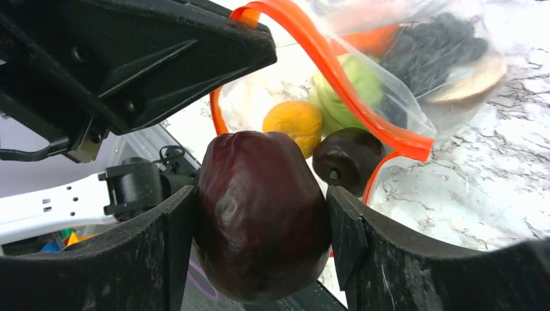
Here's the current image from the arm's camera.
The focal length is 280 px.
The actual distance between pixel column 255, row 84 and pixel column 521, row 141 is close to 327 mm.
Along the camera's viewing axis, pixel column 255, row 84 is 431 mm out.
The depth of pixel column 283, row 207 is 116 mm.
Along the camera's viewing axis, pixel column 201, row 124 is 497 mm out.
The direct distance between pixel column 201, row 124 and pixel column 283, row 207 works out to 413 mm.
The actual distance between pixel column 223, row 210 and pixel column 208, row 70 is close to 64 mm.
